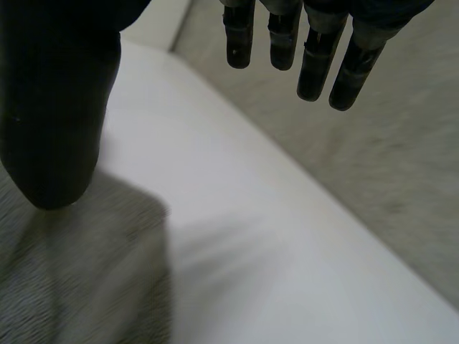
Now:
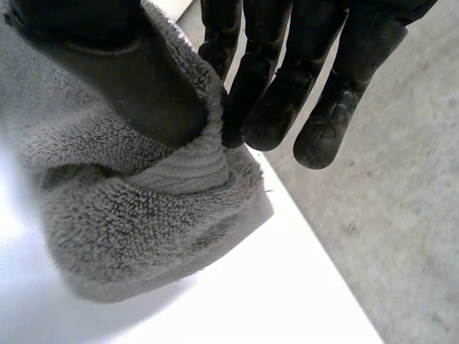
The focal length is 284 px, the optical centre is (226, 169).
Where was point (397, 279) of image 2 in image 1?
out of view
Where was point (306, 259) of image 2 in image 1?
[354, 249]
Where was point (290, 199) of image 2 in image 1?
[323, 191]
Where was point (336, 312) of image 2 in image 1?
[400, 296]
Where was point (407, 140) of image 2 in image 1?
[428, 101]
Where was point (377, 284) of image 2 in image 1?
[438, 256]
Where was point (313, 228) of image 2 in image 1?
[354, 214]
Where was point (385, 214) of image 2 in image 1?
[426, 183]
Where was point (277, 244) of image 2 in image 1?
[320, 242]
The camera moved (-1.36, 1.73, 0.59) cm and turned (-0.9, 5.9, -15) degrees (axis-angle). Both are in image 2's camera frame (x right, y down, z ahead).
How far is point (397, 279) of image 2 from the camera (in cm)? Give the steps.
Same point in image 1: out of view, so can't triangulate
Depth ≈ 53.8 cm
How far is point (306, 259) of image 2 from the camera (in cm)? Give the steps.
Same point in image 1: (354, 249)
Lens distortion: small
Corrected for the turn = (354, 249) rotated by (0.9, -5.9, 15) degrees = (297, 267)
Disparity in x = 297 − 306 = -9 px, too small to triangulate
Depth ≈ 50.9 cm
